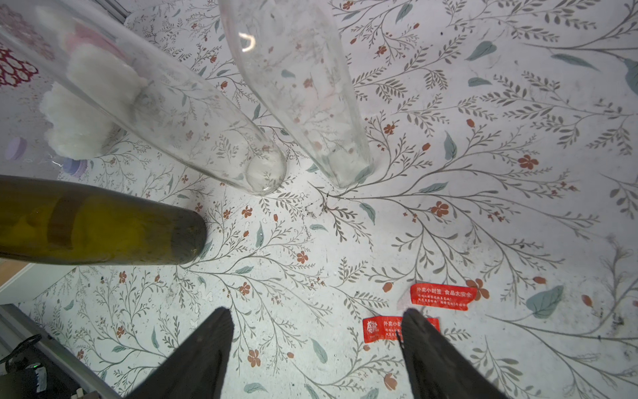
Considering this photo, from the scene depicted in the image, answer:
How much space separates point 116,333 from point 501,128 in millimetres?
593

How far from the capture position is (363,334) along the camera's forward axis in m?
0.221

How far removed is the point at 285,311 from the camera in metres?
0.268

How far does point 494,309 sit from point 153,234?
1.196ft

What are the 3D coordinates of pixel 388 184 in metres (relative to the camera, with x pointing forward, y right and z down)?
(0.264, 0.085, -0.012)

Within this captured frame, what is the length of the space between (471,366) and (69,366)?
0.572 meters

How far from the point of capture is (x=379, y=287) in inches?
9.46

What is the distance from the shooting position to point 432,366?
0.072 meters

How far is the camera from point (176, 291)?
13.08 inches

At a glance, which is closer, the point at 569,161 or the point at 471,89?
the point at 569,161

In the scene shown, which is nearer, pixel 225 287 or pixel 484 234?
pixel 484 234

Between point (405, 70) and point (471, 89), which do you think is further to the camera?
point (405, 70)

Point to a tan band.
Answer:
[61, 225]

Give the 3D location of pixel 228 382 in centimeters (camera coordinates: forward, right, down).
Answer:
(27.2, -10.7, 21.3)

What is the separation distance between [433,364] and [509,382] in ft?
0.654

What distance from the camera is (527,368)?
187 millimetres

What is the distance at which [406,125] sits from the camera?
0.273 metres

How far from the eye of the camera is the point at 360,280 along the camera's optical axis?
0.249 metres
